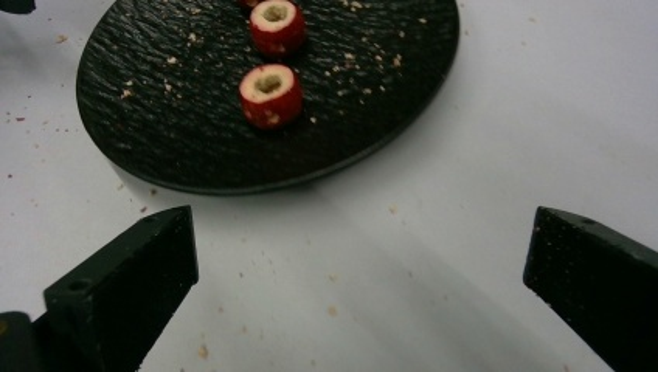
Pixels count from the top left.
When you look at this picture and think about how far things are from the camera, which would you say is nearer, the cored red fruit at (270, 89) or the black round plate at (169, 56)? the cored red fruit
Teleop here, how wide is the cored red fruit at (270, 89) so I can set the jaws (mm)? approx. 28 mm
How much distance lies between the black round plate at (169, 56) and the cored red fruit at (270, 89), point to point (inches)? approx. 3.4 in
